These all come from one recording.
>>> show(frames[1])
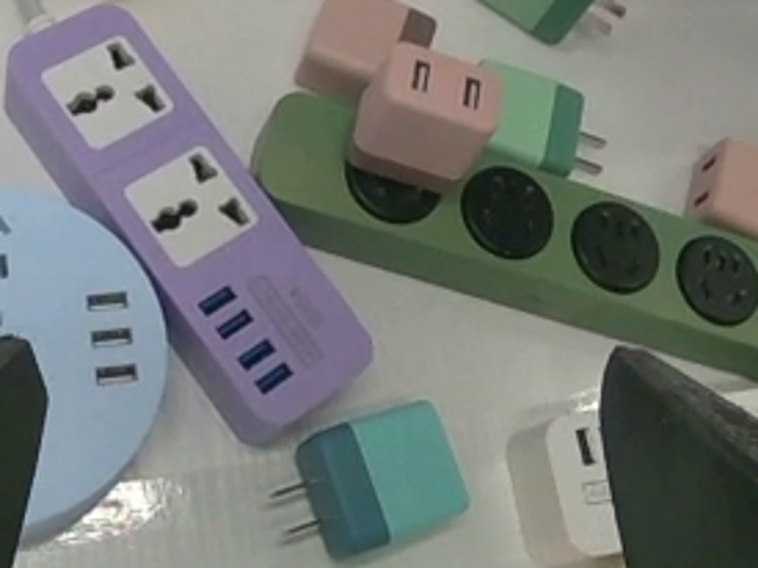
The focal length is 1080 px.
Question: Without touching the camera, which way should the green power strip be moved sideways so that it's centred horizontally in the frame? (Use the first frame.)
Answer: Left.

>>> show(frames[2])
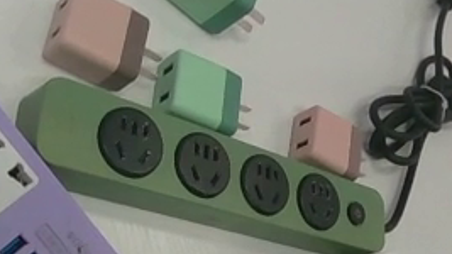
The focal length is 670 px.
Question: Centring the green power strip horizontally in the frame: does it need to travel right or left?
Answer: Right.

